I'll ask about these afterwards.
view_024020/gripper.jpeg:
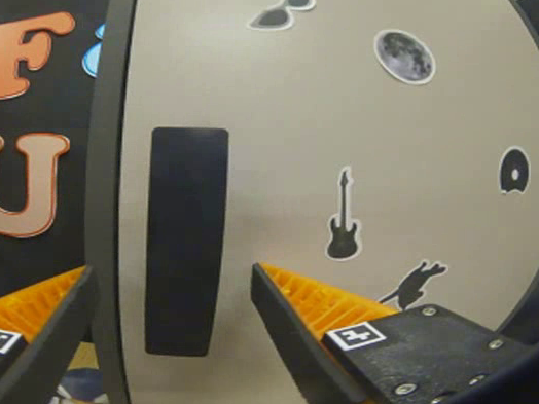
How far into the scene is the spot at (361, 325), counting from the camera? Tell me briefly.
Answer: Somewhere near 0.096m.
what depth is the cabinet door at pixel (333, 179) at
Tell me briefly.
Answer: Looks like 0.193m.
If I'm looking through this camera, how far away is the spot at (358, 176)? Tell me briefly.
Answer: Roughly 0.196m.
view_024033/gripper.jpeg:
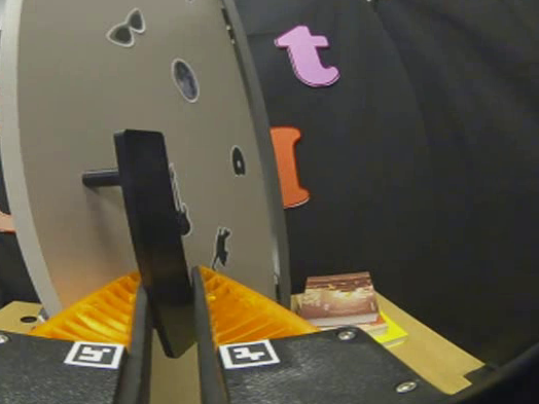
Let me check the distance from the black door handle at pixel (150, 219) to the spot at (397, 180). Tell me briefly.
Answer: Estimated: 1.043m.
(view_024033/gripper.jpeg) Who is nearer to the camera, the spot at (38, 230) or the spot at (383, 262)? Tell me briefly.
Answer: the spot at (38, 230)
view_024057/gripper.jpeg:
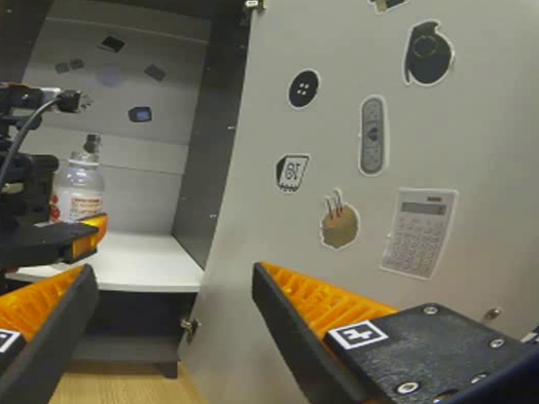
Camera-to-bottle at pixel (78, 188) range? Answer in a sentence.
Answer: The bottle at pixel (78, 188) sits about 0.376m away.
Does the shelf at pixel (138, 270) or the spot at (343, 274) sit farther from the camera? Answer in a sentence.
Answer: That's the shelf at pixel (138, 270).
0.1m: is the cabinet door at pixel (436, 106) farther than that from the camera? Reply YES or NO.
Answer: YES.
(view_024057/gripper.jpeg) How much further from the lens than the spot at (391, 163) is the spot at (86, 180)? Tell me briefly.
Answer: Something like 0.188m.
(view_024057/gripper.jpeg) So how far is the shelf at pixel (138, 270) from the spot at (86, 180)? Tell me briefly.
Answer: Somewhere around 0.192m.
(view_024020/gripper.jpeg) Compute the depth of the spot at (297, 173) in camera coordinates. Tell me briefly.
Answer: Estimated at 0.187m.
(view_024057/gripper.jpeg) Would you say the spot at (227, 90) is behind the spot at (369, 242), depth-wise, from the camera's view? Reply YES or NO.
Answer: YES.
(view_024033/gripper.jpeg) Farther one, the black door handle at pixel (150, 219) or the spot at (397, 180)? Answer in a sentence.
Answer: It would be the spot at (397, 180).
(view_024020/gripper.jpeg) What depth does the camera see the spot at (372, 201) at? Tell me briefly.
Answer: Roughly 0.199m from the viewpoint.
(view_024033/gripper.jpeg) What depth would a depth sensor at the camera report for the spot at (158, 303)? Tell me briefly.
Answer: 0.119m from the camera.
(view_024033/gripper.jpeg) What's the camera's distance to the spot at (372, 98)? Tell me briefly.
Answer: Around 1.005m.
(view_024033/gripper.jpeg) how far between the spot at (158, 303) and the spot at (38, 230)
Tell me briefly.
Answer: About 0.056m apart.
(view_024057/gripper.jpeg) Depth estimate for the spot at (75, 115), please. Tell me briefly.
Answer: Around 0.583m.
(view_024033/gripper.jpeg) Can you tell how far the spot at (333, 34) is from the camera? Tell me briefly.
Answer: 0.978m or so.
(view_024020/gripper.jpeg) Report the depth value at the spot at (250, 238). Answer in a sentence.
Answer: That's 0.184m.
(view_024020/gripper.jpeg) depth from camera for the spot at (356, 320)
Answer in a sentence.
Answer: It's 0.108m away.
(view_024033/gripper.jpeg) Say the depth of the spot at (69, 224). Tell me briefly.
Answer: About 0.111m.
